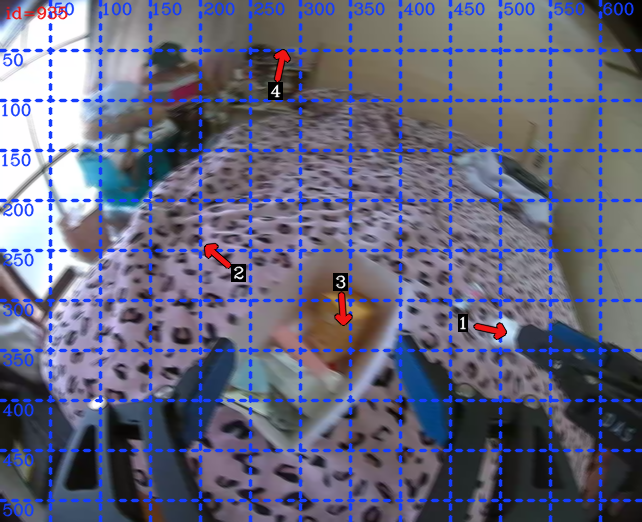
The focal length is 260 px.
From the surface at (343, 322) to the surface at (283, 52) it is 200.1 cm.
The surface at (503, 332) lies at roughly 41.3 cm from the camera.
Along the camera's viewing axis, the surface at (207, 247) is 47.7 cm out.
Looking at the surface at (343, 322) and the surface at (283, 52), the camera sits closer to the surface at (343, 322).
